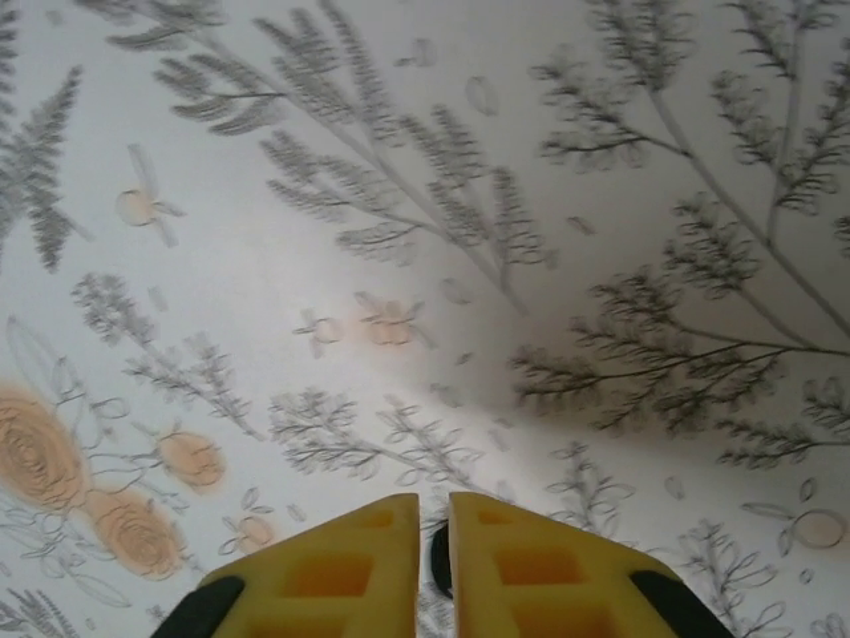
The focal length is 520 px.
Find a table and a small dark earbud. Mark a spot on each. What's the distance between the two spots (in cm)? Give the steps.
Table: pixel (400, 200), depth ≈ 10.2 cm
Small dark earbud: pixel (436, 562), depth ≈ 11.8 cm
Gap in the image plane ≈ 7.9 cm
Depth gap = 11.8 - 10.2 = 1.6 cm
Straight-line distance = √(gap in the image plane² + depth gap²) = √(7.9² + 1.6²) = 8.1 cm
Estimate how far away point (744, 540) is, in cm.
10.7
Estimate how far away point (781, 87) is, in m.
0.082
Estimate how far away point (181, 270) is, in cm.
11.9
